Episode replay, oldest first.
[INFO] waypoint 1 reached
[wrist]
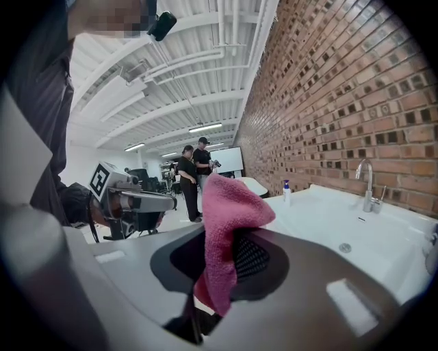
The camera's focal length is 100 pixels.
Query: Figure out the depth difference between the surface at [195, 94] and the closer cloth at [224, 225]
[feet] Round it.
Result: 7 ft more distance.
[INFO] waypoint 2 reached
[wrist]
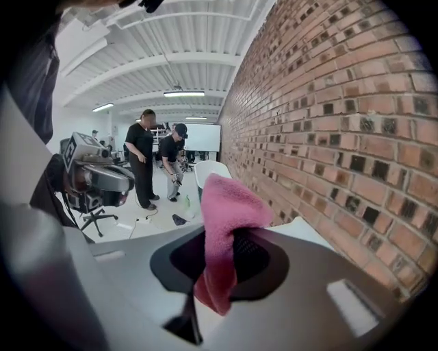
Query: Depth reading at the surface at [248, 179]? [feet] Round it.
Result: 4 ft or so.
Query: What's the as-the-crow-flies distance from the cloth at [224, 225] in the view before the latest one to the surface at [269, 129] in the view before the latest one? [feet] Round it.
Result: Roughly 5 ft.
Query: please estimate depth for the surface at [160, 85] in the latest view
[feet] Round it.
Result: About 8 ft.
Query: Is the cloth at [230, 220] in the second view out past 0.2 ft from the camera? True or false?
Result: true
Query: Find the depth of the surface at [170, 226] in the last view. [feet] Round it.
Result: 4 ft from the camera.
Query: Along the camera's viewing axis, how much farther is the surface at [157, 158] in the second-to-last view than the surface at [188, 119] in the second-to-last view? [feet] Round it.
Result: 5 ft, approximately.
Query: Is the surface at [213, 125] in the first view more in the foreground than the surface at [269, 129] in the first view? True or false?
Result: false
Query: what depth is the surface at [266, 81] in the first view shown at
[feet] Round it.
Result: I'd estimate 3 ft.
